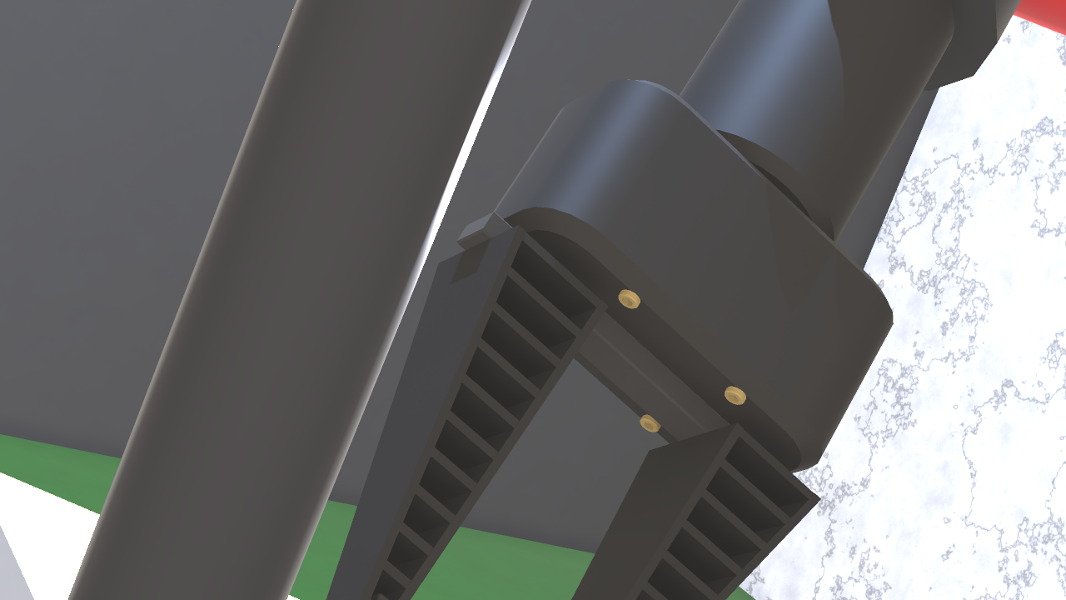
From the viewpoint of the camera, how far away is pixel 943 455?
4.336 m

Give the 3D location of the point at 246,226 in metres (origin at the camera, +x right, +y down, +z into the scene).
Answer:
(-0.095, -0.024, 0.853)

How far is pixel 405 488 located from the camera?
1.783 ft

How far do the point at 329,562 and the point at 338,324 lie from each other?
10.133 feet

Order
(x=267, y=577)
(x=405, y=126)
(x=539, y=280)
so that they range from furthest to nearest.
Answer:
(x=267, y=577)
(x=405, y=126)
(x=539, y=280)

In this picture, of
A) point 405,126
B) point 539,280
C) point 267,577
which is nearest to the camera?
point 539,280

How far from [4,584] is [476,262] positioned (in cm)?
67.9

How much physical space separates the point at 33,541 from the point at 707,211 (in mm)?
938

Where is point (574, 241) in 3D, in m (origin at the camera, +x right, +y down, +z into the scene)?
(0.009, -0.013, 0.570)

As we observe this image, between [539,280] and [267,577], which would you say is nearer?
[539,280]

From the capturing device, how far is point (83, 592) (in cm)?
90.1

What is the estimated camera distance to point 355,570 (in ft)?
1.785

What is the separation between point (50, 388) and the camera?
3.914 meters

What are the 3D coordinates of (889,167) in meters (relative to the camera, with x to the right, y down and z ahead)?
(0.626, -0.232, 4.549)

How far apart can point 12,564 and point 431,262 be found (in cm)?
297.4

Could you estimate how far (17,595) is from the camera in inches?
46.24

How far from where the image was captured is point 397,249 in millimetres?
856

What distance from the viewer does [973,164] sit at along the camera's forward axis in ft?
14.525

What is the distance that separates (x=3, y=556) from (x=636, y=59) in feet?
10.100

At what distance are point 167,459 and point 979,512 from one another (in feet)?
11.430

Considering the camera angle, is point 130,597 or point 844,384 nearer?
point 844,384

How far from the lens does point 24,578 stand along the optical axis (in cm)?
117.2

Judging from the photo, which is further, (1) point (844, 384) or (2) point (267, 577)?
(2) point (267, 577)
